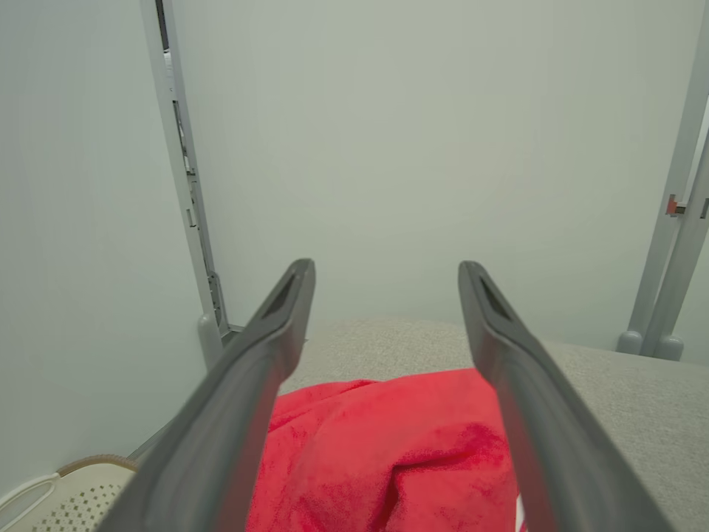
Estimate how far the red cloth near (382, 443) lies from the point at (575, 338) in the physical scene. 66 centimeters
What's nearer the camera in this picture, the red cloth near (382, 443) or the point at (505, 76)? The red cloth near (382, 443)
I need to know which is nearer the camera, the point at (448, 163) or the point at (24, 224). The point at (24, 224)
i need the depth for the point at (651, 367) 39 centimeters
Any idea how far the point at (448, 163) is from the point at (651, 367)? 46 centimeters
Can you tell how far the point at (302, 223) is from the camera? 86 centimeters
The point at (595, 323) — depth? 68 centimeters
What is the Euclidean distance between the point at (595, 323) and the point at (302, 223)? 66 centimeters
